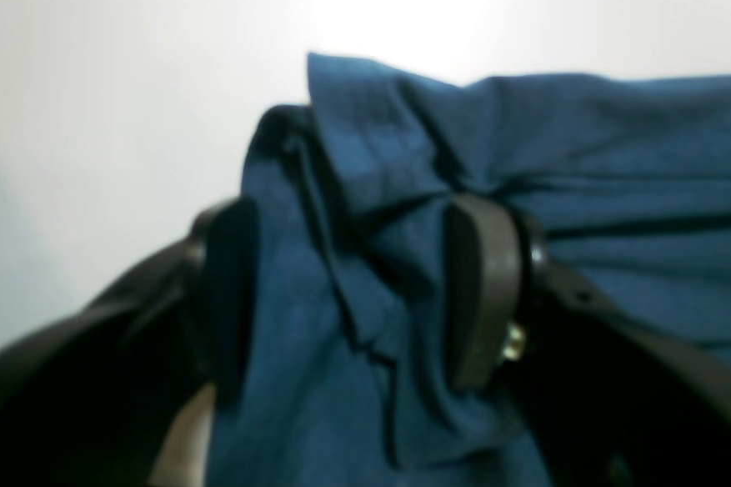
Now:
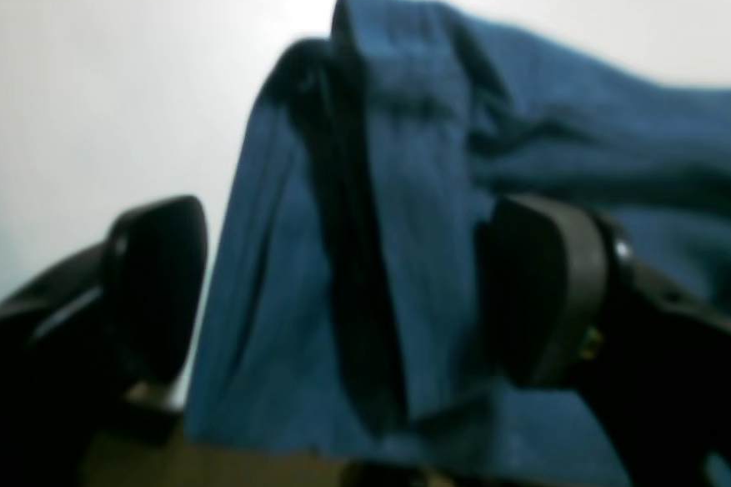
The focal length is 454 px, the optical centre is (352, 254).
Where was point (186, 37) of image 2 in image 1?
[220, 171]
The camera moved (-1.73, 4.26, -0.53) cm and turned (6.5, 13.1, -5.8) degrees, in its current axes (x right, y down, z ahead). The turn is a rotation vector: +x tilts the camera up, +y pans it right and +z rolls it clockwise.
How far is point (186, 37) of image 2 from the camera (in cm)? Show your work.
In image 1: (220, 171)
Lens distortion: small
Corrected for the turn = (220, 171) rotated by (-6.5, -13.1, 5.8) degrees = (108, 199)
Disparity in y = 199 - 37 = 162 px
Pixels from centre = 199 - 254 = -55 px
Depth = (focal length * move down - pixels from centre * move ahead) / disparity = (454 * 4.26 - (-55) * (-0.53)) / 162 = (1934.04 - 29.15) / 162 = 1904.89 / 162 = 11.8 cm
